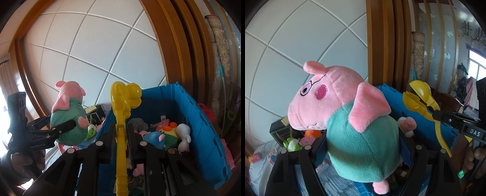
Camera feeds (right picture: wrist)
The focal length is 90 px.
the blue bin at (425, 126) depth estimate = 38 cm
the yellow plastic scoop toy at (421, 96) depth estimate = 15 cm
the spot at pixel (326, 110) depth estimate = 9 cm
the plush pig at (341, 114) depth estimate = 9 cm
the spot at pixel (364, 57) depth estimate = 71 cm
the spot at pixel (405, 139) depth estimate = 9 cm
